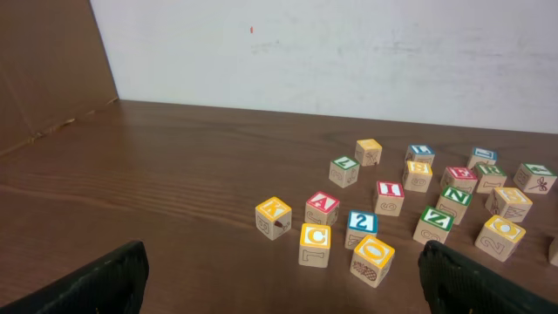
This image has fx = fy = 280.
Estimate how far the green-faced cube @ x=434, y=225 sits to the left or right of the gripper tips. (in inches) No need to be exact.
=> right 6in
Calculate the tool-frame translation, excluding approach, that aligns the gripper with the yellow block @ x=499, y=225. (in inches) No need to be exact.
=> right 9in / down 5in
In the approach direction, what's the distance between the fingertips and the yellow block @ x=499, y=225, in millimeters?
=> 163mm
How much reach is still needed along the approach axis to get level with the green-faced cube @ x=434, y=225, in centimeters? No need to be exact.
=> 16cm
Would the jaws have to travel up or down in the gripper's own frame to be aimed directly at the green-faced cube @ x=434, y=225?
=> down
